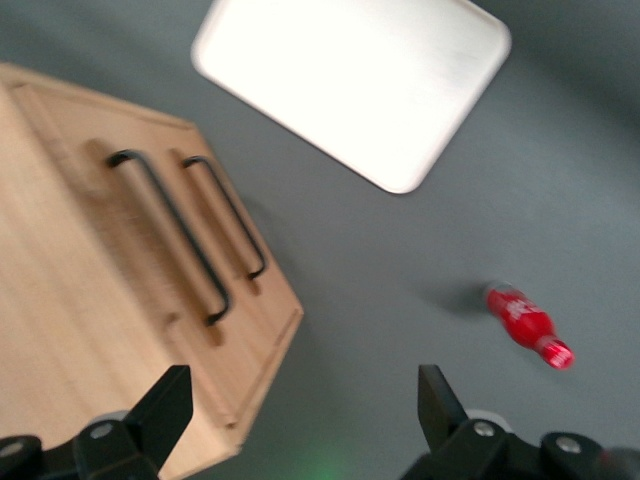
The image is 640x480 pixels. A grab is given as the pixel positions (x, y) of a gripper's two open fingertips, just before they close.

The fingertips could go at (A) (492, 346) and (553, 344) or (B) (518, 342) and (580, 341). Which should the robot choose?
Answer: B

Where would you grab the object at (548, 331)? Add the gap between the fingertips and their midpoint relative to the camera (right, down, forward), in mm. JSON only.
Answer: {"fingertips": [[538, 373], [555, 317]], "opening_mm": 70, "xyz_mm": [258, 122, 443]}

